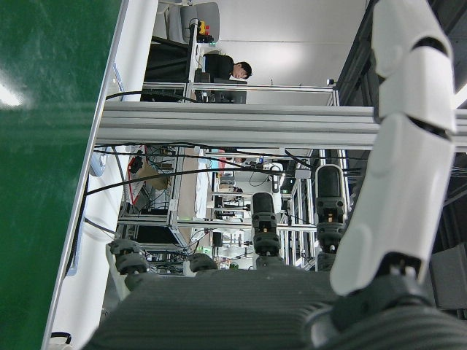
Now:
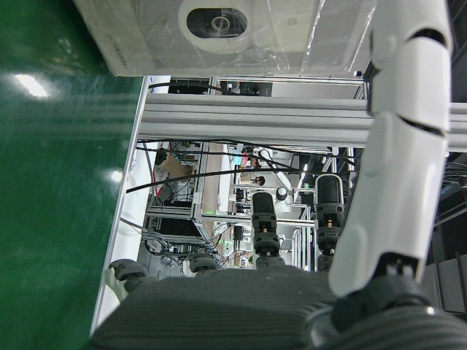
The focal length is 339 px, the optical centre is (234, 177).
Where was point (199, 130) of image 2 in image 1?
[160, 136]
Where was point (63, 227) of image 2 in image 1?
[25, 215]
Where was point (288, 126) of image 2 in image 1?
[241, 132]
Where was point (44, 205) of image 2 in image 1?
[8, 196]
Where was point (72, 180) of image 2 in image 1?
[33, 176]
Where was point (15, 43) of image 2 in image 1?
out of view
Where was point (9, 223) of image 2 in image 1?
out of view
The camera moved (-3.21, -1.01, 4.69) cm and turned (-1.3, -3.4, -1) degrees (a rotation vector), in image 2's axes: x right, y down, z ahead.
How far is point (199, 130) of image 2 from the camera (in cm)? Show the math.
Match in image 1: (160, 136)
Lens distortion: small
Corrected for the turn = (160, 136) rotated by (1.3, 3.4, 1) degrees = (181, 128)
Shift in x = 181 - 199 = -18 px
Pixels from centre = 181 - 234 = -53 px
Depth = (focal length · move right - pixels from centre · move ahead) / shift = (339 · (-3.21) - (-53) · 4.69) / (-18) = (-1088.19 - (-248.57)) / (-18) = -839.62 / (-18) = 46.6 cm
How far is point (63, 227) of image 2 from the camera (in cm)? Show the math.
Match in image 1: (25, 215)
Lens distortion: small
Corrected for the turn = (25, 215) rotated by (1.3, 3.4, 1) degrees = (52, 203)
Shift in y = 203 - 227 = -24 px
Pixels from centre = 203 - 177 = 26 px
Depth = (focal length · move down - pixels from centre · move ahead) / shift = (339 · (-1.01) - 26 · 4.69) / (-24) = (-342.39 - 121.94) / (-24) = -464.33 / (-24) = 19.3 cm
